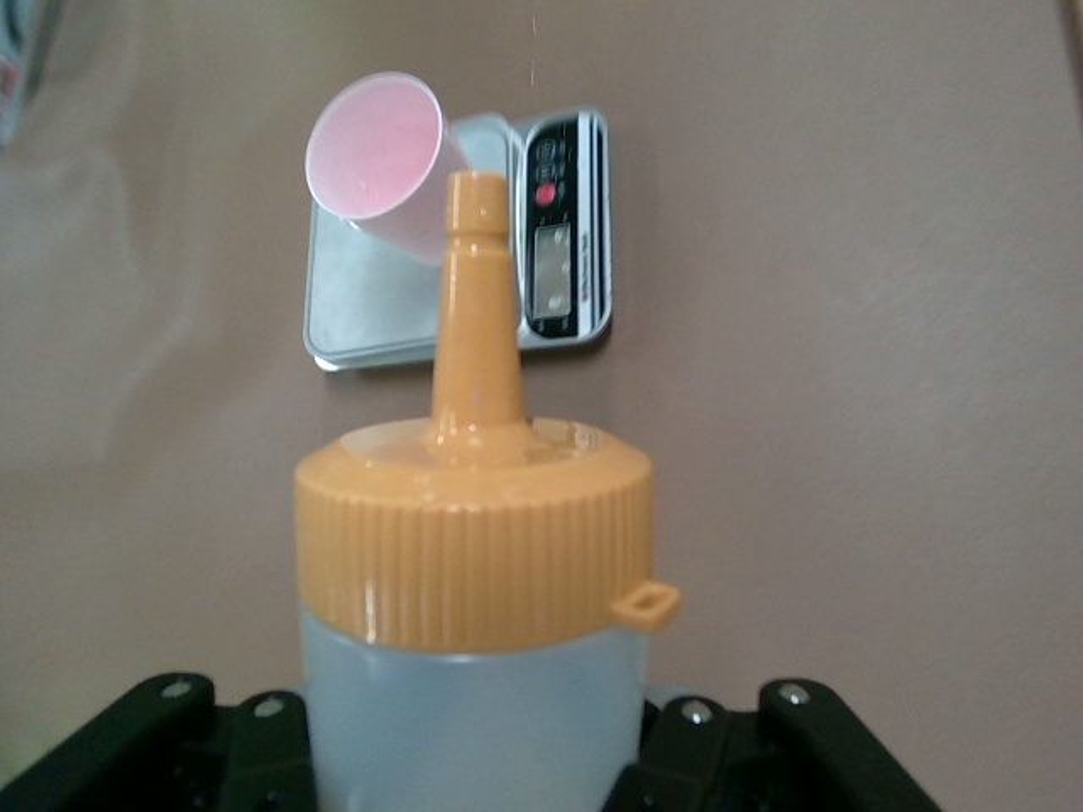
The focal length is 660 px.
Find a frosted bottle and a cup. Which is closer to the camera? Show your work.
Frosted bottle: pixel (476, 694), depth ≈ 7.8 cm
Cup: pixel (376, 153), depth ≈ 32.0 cm
Comparison: 7.8 < 32.0
Answer: frosted bottle
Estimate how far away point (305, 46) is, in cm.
52.6
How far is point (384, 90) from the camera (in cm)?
31.4
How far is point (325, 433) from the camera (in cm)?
44.0
